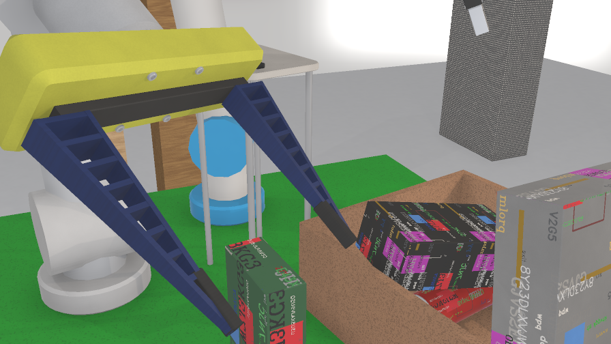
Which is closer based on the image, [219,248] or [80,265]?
[80,265]

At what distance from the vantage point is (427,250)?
61.0 centimetres

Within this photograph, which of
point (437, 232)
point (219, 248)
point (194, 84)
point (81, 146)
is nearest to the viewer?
point (81, 146)

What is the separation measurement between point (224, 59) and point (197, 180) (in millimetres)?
2059

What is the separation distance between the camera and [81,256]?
70.0cm

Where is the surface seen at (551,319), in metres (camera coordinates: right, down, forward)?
(0.211, 0.126, 0.487)

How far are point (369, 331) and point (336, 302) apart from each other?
59 millimetres

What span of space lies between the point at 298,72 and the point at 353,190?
460 millimetres

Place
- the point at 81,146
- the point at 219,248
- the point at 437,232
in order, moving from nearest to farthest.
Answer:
1. the point at 81,146
2. the point at 437,232
3. the point at 219,248

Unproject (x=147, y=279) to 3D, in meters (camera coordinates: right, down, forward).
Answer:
(-0.215, 0.146, 0.772)

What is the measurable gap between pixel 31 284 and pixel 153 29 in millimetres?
611

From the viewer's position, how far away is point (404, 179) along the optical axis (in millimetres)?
1117

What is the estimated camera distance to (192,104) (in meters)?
0.320

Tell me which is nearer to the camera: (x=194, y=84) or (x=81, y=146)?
(x=81, y=146)

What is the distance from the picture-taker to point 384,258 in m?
0.640

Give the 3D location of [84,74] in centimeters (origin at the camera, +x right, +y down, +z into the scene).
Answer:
(-9.4, -4.2, 24.2)

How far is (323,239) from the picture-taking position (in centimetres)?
66.2

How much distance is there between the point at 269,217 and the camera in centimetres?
96.7

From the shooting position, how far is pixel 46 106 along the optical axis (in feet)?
0.785

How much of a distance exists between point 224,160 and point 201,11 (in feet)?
0.750

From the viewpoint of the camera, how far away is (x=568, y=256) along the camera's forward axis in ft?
1.570

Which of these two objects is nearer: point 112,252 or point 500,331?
point 500,331

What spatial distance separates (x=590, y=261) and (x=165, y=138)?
1903mm
